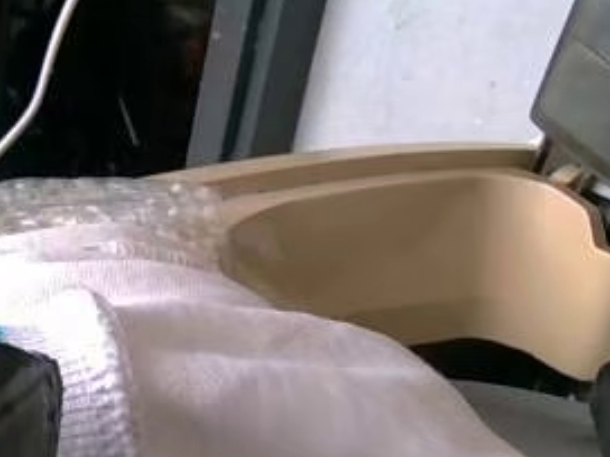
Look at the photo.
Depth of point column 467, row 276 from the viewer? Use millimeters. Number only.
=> 490
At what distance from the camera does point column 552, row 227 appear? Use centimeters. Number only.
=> 48.0
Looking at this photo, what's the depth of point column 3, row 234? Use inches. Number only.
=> 10.8
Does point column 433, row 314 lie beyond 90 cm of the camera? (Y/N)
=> N.
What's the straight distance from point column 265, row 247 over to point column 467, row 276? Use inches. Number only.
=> 5.8
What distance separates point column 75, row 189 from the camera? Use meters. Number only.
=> 0.325
